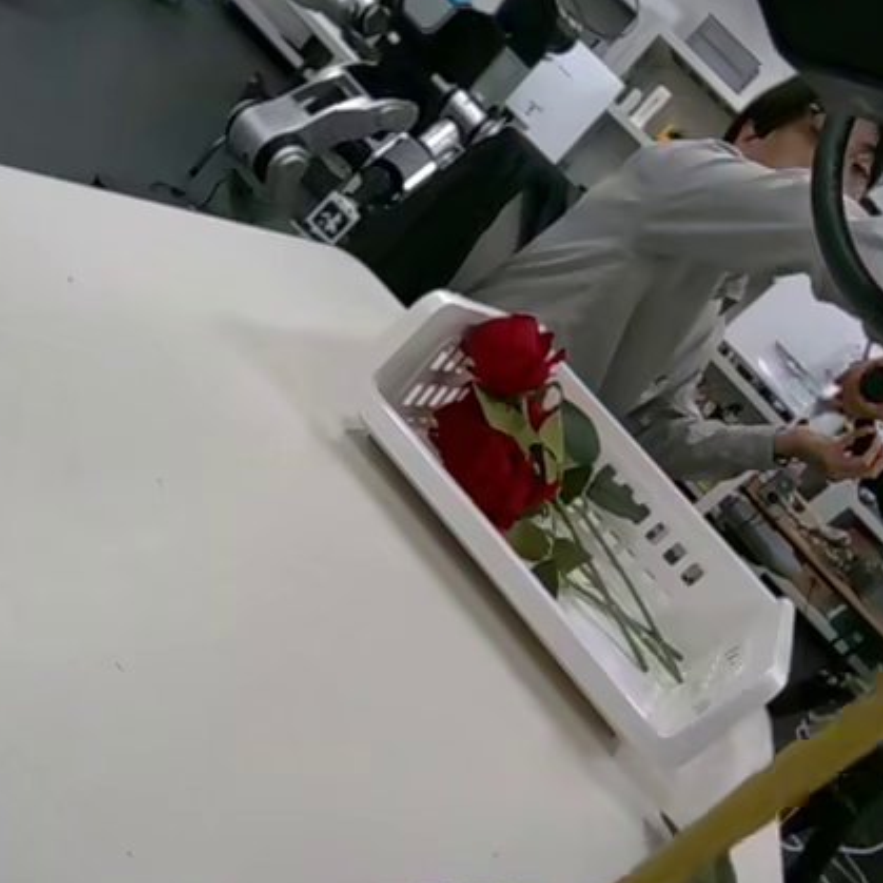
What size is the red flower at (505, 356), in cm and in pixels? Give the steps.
True size: about 6.8 cm
Edges: (475, 372), (551, 334)
Apparent size = sqrt((551 - 475)^2 + (372 - 334)^2) = 85 px
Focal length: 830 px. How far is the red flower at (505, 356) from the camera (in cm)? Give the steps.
Depth = focal length * true size / apparent size = 830 * 6.8 / 85 = 66.4 cm
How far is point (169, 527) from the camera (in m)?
0.40
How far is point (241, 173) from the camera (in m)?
1.98
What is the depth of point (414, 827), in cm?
37.3
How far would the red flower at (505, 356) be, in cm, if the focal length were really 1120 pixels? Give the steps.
Depth = focal length * true size / apparent size = 1120 * 6.8 / 85 = 89.6 cm
